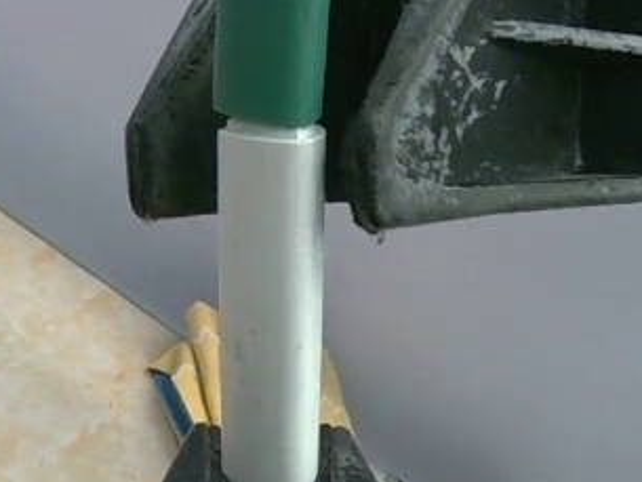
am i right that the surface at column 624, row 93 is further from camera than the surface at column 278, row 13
yes
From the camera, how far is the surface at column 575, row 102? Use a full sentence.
By my estimate, the surface at column 575, row 102 is 6.0 in from the camera.
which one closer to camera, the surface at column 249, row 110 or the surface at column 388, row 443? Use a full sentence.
Of the surface at column 249, row 110 and the surface at column 388, row 443, the one in front from the camera's view is the surface at column 249, row 110.
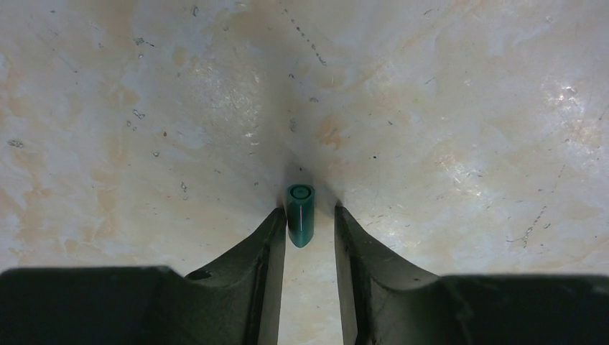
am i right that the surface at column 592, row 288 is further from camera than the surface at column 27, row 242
no
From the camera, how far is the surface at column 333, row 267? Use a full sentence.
By my estimate, the surface at column 333, row 267 is 7.1 in from the camera.
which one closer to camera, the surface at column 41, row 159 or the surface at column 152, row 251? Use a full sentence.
Of the surface at column 41, row 159 and the surface at column 152, row 251, the one in front from the camera's view is the surface at column 41, row 159.
